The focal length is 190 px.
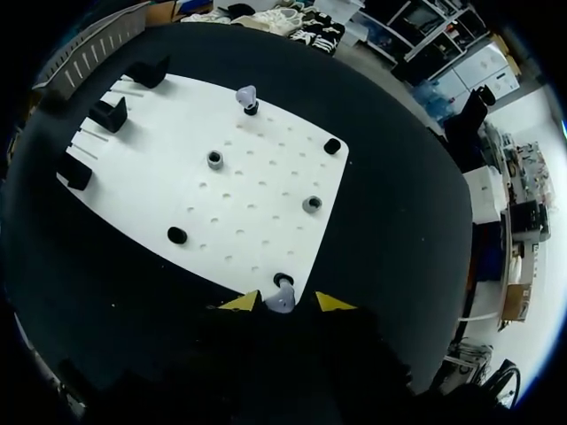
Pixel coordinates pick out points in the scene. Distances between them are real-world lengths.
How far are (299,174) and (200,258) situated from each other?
0.099 meters

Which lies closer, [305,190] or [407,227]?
[305,190]

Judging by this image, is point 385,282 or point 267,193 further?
point 385,282

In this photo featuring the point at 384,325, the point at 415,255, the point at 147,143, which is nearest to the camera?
the point at 147,143

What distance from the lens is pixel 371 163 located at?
185mm

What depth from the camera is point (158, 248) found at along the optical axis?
4.36 inches

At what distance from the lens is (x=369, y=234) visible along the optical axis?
17.0 centimetres

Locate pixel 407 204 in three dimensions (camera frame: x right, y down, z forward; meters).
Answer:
(0.148, -0.022, 0.195)

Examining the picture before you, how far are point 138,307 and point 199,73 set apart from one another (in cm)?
24.2

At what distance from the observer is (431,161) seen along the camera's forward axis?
9.23 inches

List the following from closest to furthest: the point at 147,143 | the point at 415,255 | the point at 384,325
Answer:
the point at 147,143, the point at 384,325, the point at 415,255

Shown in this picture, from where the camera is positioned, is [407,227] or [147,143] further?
[407,227]

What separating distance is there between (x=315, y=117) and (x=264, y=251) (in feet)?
0.475

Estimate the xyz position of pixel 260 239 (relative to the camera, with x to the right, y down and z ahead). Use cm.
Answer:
(-2.0, 1.2, 13.2)

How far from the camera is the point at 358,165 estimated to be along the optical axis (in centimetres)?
17.8

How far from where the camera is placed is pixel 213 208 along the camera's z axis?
126mm

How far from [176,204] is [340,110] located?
19.8 cm

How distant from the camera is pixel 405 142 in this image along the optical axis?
0.707ft

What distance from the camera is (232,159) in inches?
5.28

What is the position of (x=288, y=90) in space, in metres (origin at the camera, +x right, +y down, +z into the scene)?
(0.001, -0.145, 0.170)

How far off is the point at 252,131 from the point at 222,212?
0.073 meters

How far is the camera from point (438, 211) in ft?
0.715

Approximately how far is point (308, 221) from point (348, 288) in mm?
72
